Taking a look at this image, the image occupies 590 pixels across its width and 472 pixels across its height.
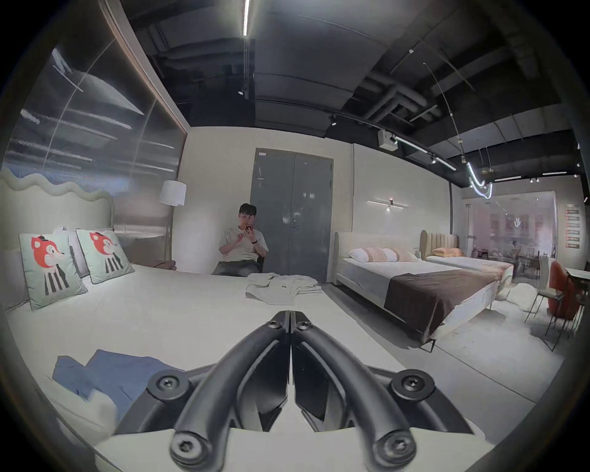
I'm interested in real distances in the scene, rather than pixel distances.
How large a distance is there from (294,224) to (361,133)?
99.24 inches

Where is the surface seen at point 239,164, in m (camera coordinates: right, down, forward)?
(-0.959, -1.249, 2.770)

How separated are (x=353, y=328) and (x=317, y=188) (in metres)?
2.73

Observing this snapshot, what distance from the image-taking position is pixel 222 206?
2736mm

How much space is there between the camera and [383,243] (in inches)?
122.58

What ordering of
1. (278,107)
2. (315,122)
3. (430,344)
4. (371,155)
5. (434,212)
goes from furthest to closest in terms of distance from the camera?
1. (434,212)
2. (371,155)
3. (315,122)
4. (278,107)
5. (430,344)

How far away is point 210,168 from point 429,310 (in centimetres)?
349.9

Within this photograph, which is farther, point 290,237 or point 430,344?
point 290,237

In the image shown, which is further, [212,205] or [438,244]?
[438,244]

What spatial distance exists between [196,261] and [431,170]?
598.8 centimetres

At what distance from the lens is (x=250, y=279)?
115.2 centimetres

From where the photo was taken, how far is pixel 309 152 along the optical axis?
300.2cm

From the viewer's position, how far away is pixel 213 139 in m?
2.65

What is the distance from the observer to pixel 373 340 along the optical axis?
1.777 ft

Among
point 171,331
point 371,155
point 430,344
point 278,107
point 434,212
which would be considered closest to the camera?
point 171,331

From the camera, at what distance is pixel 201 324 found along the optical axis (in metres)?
0.56

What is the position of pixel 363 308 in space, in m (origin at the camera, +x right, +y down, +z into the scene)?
(0.880, 0.926, 2.018)

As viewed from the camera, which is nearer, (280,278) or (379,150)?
(280,278)

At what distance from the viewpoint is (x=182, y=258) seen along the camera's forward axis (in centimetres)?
260.9

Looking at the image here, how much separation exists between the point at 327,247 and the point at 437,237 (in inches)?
123.70

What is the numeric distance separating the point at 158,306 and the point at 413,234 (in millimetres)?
4498

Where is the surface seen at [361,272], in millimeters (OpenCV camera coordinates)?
(902, 482, 2239)

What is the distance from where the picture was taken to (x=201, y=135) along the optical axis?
259.5 cm
